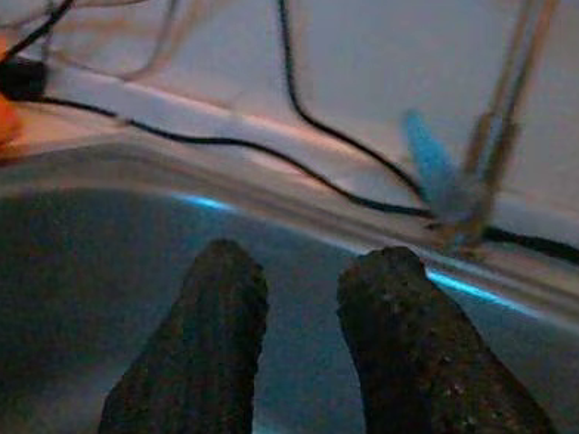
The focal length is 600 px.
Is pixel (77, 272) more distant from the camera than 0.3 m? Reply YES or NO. YES
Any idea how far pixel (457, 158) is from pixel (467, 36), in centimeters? About 8.2 cm.
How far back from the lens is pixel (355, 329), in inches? Around 3.6 in.
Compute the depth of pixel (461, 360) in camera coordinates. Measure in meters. Pixel (461, 360) sits about 0.071 m away.
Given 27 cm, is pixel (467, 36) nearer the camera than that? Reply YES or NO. NO
